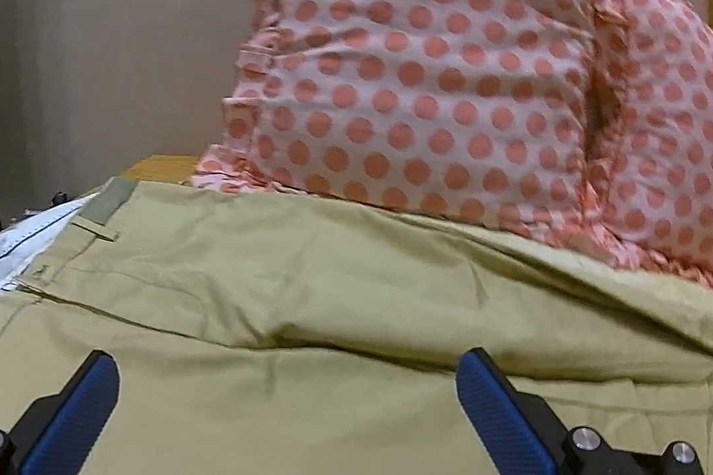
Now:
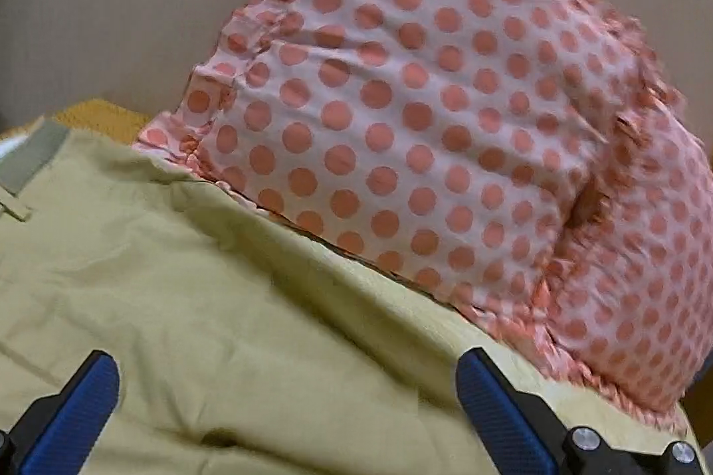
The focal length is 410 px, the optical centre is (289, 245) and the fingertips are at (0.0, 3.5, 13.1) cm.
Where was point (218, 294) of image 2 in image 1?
[274, 249]
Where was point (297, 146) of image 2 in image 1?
[321, 131]
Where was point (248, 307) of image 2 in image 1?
[301, 252]
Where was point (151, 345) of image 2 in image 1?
[223, 285]
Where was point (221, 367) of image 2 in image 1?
[282, 291]
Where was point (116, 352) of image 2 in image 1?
[196, 297]
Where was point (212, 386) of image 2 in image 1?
[275, 304]
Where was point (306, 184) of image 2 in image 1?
[339, 159]
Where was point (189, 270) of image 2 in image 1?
[248, 240]
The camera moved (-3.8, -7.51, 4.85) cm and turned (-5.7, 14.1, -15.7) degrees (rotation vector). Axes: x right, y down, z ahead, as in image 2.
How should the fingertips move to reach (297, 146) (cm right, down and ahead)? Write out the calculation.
Match in image 1: (321, 131)
Lens distortion: small
Without the rotation = (321, 131) rotated by (5.7, -14.1, 15.7) degrees = (257, 85)
Shift in y = 85 - 146 = -61 px
Pixels from centre = 85 - 245 = -160 px
Depth = (focal length · move down - pixels from centre · move ahead) / shift = (410 · (-7.51) - (-160) · 4.85) / (-61) = (-3079.1 - (-776)) / (-61) = -2303.1 / (-61) = 37.8 cm
Right of the camera ≈ 0.8 cm
Down from the camera ≈ -9.3 cm
Offset = (right, down, depth) - fingertips = (0.8, -9.3, 37.8) - (0.0, 3.5, 13.1) = (0.8, -12.8, 24.7) cm
Between the fingers? no
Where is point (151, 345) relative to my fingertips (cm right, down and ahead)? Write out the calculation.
Match in image 1: (223, 285)
Lens distortion: small
Without the rotation = (223, 285) rotated by (5.7, -14.1, 15.7) degrees = (111, 211)
Shift in y = 211 - 345 = -134 px
Pixels from centre = 211 - 245 = -34 px
Depth = (focal length · move down - pixels from centre · move ahead) / shift = (410 · (-7.51) - (-34) · 4.85) / (-134) = (-3079.1 - (-164.9)) / (-134) = -2914.2 / (-134) = 21.7 cm
Right of the camera ≈ -7.8 cm
Down from the camera ≈ 5.7 cm
Offset = (right, down, depth) - fingertips = (-7.8, 5.7, 21.7) - (0.0, 3.5, 13.1) = (-7.8, 2.2, 8.6) cm
Between the fingers? no
